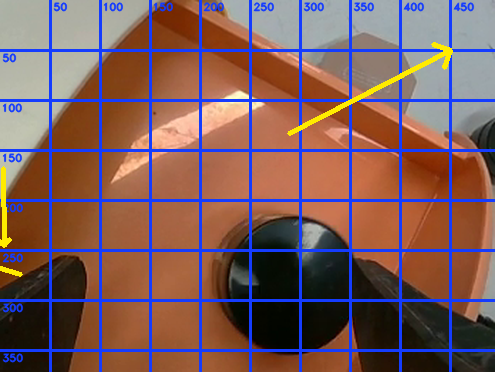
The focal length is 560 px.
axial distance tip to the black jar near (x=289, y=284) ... 1.4 cm
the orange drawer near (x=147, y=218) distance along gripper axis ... 4.7 cm
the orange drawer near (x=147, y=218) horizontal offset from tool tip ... 2.7 cm to the left
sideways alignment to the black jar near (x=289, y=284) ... 2.3 cm to the right
